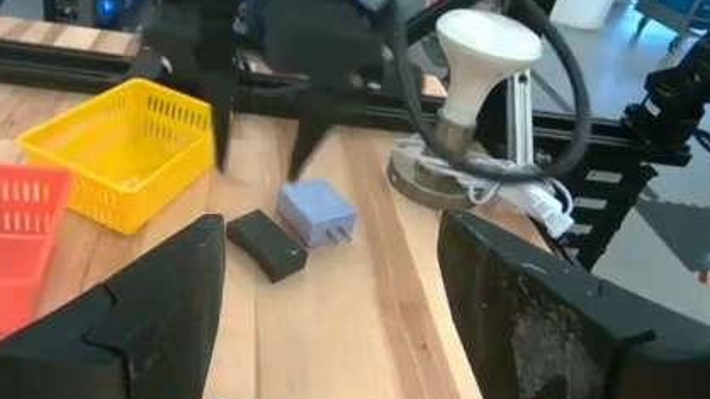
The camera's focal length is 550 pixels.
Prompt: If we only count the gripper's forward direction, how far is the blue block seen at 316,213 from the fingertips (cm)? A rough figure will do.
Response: That'd be 31 centimeters.

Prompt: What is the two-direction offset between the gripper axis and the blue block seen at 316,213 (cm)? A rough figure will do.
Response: You'd move 1 centimeter to the right and 16 centimeters down.

